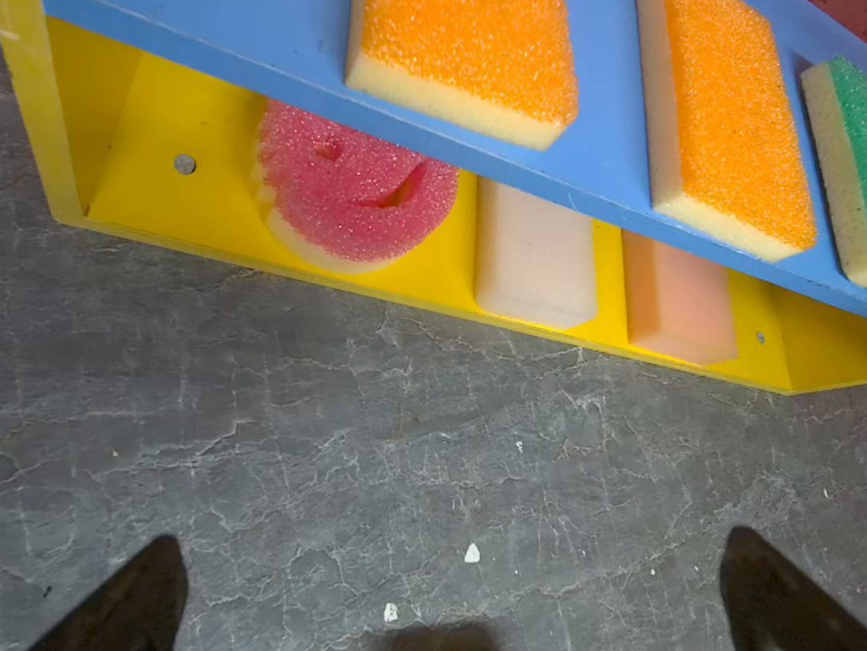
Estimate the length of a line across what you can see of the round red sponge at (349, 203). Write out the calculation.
True size: about 8.4 cm
Opposite edges: (259, 169), (430, 233)
Size in pixels = sqrt((430 - 259)^2 + (233 - 169)^2) = 183 px
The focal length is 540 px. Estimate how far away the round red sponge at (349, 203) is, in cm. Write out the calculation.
Distance from the camera = focal length * true size / size in pixels = 540 * 8.4 / 183 = 24.8 cm
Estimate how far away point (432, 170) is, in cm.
27.9
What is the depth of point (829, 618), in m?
0.071
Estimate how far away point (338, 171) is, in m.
0.253
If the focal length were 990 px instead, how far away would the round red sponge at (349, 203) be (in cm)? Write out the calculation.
Distance from the camera = focal length * true size / size in pixels = 990 * 8.4 / 183 = 45.4 cm
